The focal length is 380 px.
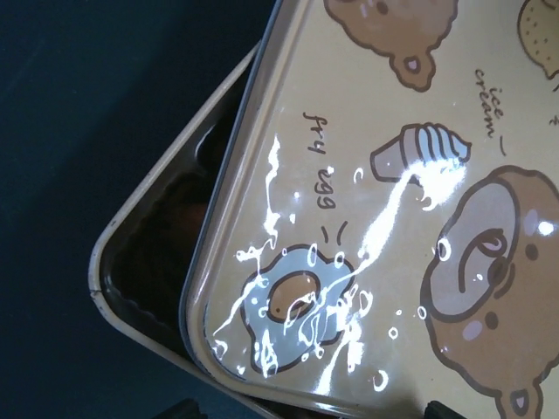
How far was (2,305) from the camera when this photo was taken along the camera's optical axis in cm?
14.6

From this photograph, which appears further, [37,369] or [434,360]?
[37,369]

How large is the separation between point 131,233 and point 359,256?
0.064 m

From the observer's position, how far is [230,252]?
0.096 meters

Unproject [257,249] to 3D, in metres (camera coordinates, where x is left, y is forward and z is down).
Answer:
(0.005, 0.099, 0.010)

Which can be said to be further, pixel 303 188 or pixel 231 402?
pixel 231 402

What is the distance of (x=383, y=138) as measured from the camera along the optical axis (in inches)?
4.51

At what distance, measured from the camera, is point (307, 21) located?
113mm

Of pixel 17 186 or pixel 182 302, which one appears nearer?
pixel 182 302

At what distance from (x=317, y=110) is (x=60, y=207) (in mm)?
107

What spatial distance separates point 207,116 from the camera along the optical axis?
0.347 ft

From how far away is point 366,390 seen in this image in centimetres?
10.6

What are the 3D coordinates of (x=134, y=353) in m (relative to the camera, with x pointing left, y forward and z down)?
(0.057, 0.155, 0.057)

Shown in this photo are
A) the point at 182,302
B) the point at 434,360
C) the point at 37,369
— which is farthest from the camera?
the point at 37,369

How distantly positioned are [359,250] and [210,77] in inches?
4.12

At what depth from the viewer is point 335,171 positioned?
0.108m

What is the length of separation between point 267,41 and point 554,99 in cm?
11.0

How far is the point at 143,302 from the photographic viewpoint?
4.52 inches

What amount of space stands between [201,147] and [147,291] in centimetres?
4.7

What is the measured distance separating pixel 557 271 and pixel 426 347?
0.061 m

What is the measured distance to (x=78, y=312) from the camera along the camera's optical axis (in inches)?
5.95

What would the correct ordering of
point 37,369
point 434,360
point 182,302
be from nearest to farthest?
1. point 182,302
2. point 434,360
3. point 37,369

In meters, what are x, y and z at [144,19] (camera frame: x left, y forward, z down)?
(0.055, 0.162, -0.079)
